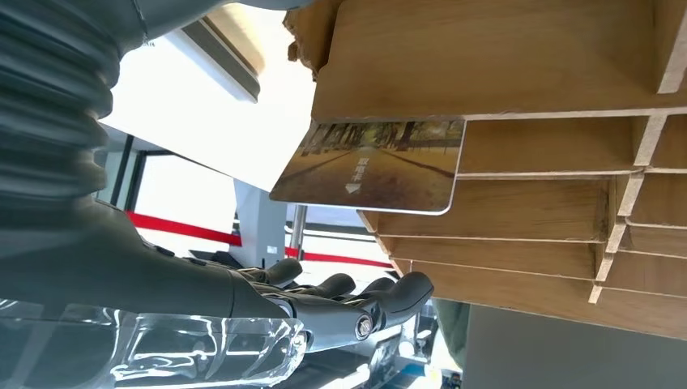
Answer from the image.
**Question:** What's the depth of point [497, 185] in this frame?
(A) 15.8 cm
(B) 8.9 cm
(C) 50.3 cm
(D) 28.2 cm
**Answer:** A

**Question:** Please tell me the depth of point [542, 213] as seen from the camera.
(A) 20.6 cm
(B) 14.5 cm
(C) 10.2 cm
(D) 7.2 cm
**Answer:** B

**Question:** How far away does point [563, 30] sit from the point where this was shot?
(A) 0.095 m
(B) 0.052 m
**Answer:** A

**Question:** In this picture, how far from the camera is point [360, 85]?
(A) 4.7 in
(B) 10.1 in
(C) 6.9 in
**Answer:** A

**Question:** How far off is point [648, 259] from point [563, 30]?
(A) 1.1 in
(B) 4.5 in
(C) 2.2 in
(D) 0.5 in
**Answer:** B

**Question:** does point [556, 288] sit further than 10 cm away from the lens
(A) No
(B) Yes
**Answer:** B

